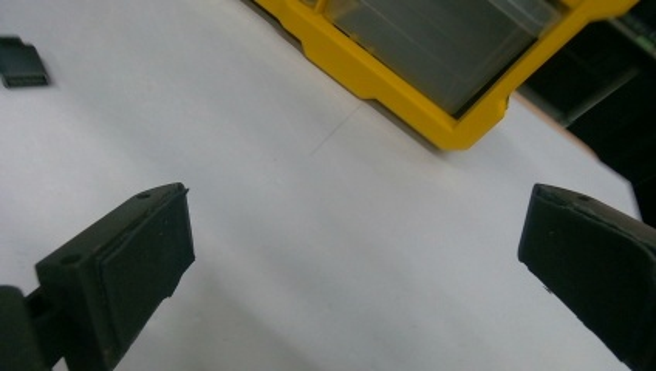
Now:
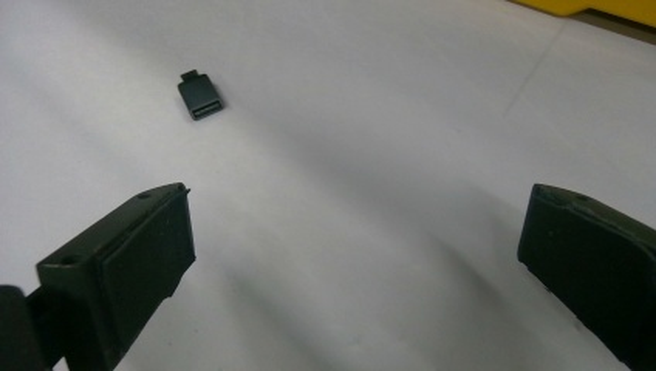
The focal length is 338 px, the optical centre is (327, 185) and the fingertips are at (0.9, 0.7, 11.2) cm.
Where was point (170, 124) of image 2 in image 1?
out of view
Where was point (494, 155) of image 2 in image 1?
[298, 182]
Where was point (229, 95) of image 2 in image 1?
[58, 74]
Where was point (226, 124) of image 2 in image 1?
[50, 102]
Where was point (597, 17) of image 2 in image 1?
[380, 107]
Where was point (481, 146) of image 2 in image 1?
[290, 174]
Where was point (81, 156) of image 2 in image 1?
out of view
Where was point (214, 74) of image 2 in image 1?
[44, 50]
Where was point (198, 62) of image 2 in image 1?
[28, 32]
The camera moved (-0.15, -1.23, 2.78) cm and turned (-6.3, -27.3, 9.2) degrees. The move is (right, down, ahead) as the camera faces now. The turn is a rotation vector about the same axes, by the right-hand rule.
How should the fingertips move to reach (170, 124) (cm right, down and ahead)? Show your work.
Same point in image 1: out of view, so can't triangulate
Depth: about 14.4 cm
Right of the camera = (x - centre x) * depth / focal length = (170 - 327) * 14.4 / 338 = -6.7 cm
Down from the camera = (y - centre y) * depth / focal length = (124 - 185) * 14.4 / 338 = -2.6 cm
Offset = (right, down, depth) - fingertips = (-6.7, -2.6, 14.4) - (0.9, 0.7, 11.2) = (-7.6, -3.3, 3.2) cm
Would the fingertips close on that exact spot? no
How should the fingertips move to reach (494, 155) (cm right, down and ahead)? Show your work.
Same point in image 1: (298, 182)
Lens distortion: small
Without the rotation = (298, 182) rotated by (6.3, 27.3, -9.2) degrees = (463, 134)
Parallax in x = 463 - 494 = -31 px
Pixels from centre = 463 - 327 = 136 px
Depth = (focal length * move right - pixels from centre * move ahead) / parallax = (338 * (-0.15) - 136 * 2.78) / (-31) = (-50.7 - 378.08) / (-31) = -428.78 / (-31) = 13.8 cm
Right of the camera = (x - centre x) * depth / focal length = (494 - 327) * 13.8 / 338 = 6.8 cm
Down from the camera = (y - centre y) * depth / focal length = (155 - 185) * 13.8 / 338 = -1.2 cm
Offset = (right, down, depth) - fingertips = (6.8, -1.2, 13.8) - (0.9, 0.7, 11.2) = (5.9, -1.9, 2.6) cm
Would the fingertips close on that exact spot? no
